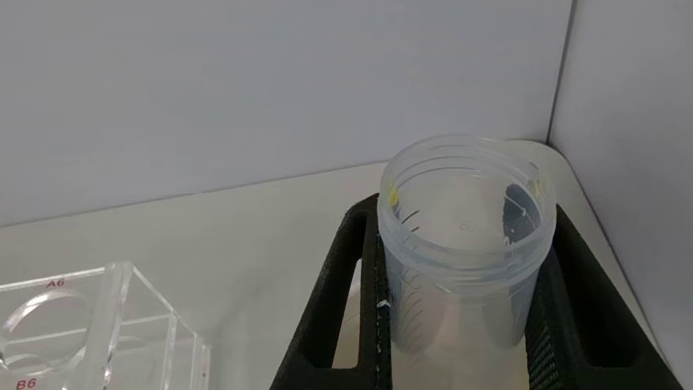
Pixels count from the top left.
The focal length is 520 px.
Say the depth of the spot at (254, 377). Measure in m.
=> 0.231
Is the spot at (271, 283) at less than 0.11 m from the camera? (yes/no)
=> no
Who's closer to the camera, the spot at (233, 158) or the spot at (532, 283)?
=> spot at (532, 283)
Which sits further from the lens, the spot at (109, 22) or the spot at (328, 377)?
=> spot at (109, 22)
Now find how far the spot at (109, 22) is from the spot at (271, 283). Measure in m.
=> 0.133
Give the depth of the spot at (5, 182) relative to the camera. Measure in m.
=> 0.292
Straight-line distance, the spot at (254, 377) to the spot at (532, 283)? Measure in m.
=> 0.168
